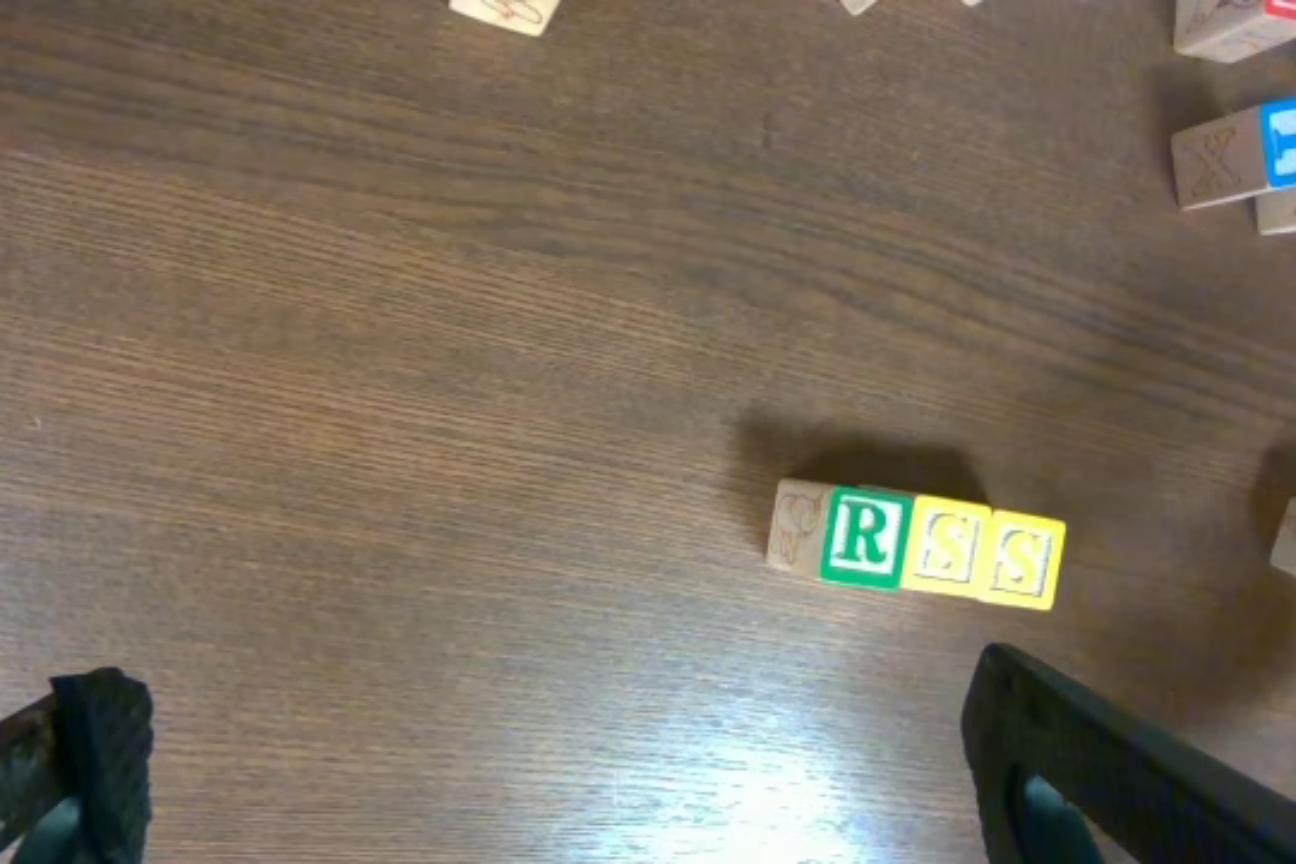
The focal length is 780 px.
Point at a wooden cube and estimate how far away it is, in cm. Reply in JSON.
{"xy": [1239, 152], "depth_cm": 28.4}
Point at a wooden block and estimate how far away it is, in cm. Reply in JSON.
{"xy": [1026, 538], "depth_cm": 25.6}
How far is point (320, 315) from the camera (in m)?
0.232
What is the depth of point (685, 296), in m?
0.258
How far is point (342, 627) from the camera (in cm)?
23.6
